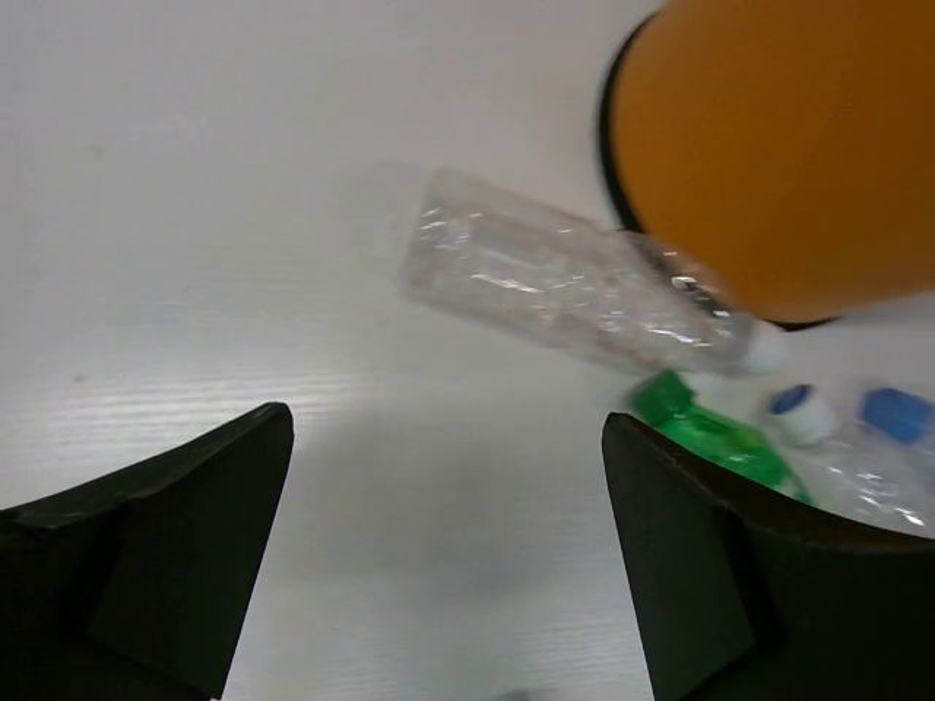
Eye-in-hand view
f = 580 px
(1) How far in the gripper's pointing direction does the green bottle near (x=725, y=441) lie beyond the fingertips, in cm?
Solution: About 7.8 cm.
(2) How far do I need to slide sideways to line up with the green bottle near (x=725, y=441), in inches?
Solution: Right 5.6 in.
